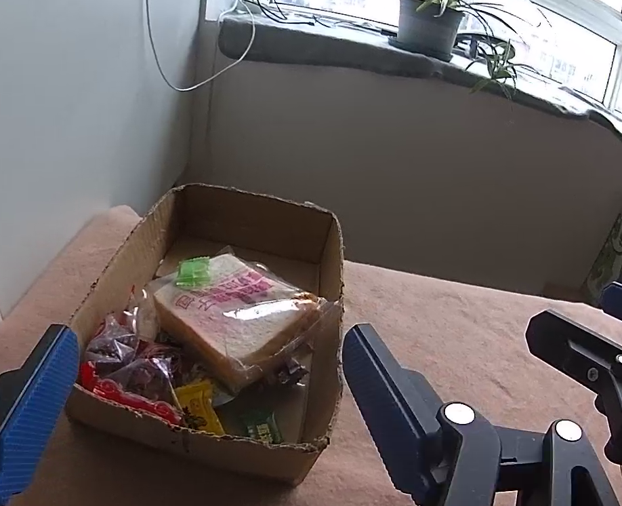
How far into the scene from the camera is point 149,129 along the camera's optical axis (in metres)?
0.579

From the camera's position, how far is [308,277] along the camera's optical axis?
0.425m

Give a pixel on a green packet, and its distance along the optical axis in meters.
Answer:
(263, 422), 0.268 meters

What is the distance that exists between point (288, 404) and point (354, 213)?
660 mm

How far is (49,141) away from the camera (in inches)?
12.35

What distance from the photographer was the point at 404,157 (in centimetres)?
84.0

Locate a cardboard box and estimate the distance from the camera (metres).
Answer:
[219, 446], 0.206 metres

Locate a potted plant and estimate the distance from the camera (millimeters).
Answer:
(429,19), 737 millimeters

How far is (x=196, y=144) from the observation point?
2.756 ft

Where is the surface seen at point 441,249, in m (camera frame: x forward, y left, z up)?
(0.962, -0.313, 0.003)

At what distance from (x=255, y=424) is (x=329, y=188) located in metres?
0.671

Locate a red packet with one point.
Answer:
(125,398)

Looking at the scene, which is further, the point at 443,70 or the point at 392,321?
the point at 443,70

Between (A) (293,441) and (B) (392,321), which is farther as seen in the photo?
(B) (392,321)

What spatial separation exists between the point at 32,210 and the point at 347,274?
32.2 centimetres

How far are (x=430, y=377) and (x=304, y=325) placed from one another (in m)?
0.147

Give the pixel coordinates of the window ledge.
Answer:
[355,53]

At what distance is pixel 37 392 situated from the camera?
0.249ft

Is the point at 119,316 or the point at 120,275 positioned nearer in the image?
the point at 119,316

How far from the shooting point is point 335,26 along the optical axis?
0.965 m

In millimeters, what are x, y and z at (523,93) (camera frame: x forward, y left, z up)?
(755, -468, 312)

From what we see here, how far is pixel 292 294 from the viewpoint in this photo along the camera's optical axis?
11.51 inches

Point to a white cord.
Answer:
(148, 11)
